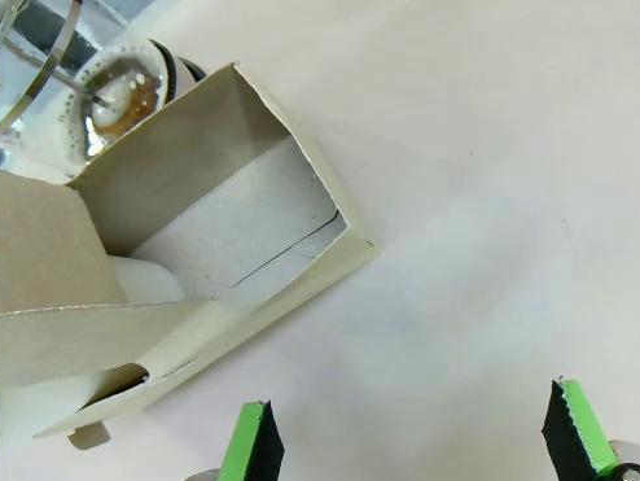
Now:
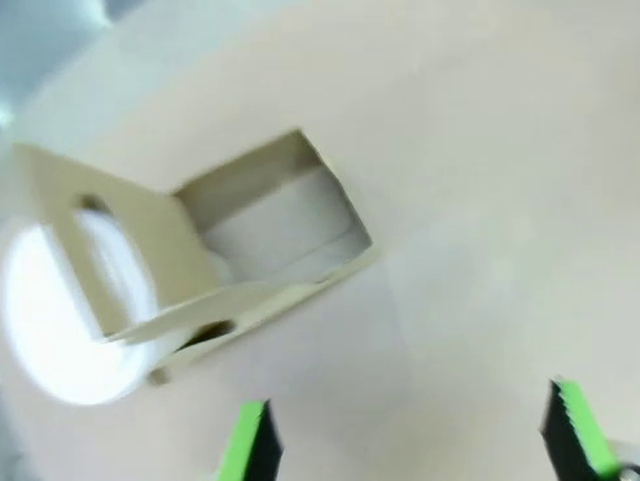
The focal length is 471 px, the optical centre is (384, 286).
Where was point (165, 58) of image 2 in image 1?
hidden
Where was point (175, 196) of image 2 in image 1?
[73, 187]
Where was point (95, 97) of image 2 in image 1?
hidden
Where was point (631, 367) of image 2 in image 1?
out of view
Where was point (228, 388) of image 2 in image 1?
[189, 441]
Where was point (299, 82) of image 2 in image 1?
[262, 36]
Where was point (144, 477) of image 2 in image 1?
out of view
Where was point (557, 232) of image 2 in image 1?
[626, 204]
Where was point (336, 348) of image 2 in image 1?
[323, 386]
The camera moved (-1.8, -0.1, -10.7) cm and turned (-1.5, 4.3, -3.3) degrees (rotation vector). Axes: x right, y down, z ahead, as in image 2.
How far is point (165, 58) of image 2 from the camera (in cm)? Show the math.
In image 1: hidden, so can't triangulate
Depth ≈ 134.0 cm
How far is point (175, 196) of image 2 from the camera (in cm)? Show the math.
In image 1: (73, 187)
Lens distortion: too large to triangulate
Depth ≈ 27.7 cm
